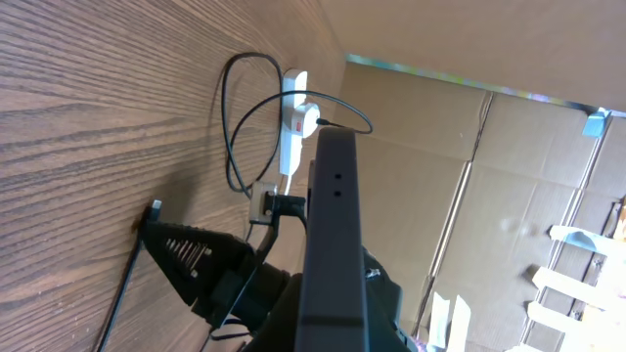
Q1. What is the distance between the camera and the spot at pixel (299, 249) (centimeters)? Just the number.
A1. 105.7

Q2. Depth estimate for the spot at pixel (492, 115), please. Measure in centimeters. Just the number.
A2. 93.2

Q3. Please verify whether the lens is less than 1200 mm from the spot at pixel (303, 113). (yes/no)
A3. Yes

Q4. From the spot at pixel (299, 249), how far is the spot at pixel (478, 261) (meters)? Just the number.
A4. 0.564

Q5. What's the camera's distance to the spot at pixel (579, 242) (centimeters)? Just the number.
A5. 90.6

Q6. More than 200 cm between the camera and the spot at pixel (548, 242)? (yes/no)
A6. No

